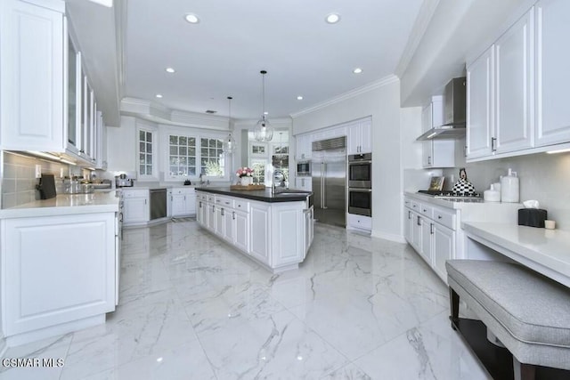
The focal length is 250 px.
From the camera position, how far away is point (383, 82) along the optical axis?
14.4 ft

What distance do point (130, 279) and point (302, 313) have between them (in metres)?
1.91

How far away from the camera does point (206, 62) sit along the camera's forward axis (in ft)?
12.5

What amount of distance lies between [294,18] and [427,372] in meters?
3.28

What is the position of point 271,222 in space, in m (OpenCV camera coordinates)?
(-0.15, 0.35, 2.80)

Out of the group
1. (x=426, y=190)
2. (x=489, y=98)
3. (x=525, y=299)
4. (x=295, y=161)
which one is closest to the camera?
(x=525, y=299)

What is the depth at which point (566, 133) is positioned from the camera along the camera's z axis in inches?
54.4

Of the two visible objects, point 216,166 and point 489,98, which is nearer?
point 489,98

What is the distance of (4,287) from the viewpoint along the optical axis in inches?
61.3

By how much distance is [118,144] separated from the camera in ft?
18.7

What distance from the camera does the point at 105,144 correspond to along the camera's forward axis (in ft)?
17.8

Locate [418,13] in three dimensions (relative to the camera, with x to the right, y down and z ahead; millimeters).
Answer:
(1416, -1875, 2691)

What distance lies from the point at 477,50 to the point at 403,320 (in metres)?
2.52

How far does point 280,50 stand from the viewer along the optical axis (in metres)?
3.47

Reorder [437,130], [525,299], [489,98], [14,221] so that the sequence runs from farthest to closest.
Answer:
[437,130] > [489,98] > [14,221] > [525,299]

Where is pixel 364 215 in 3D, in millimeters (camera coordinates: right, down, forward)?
(1520, 493, 4828)

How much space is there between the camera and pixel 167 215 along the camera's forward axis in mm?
6504

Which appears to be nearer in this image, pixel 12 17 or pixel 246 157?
pixel 12 17

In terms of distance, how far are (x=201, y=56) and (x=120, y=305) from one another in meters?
3.26

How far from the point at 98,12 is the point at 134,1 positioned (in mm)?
802

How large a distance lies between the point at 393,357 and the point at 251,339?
901 millimetres

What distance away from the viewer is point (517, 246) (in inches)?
54.5
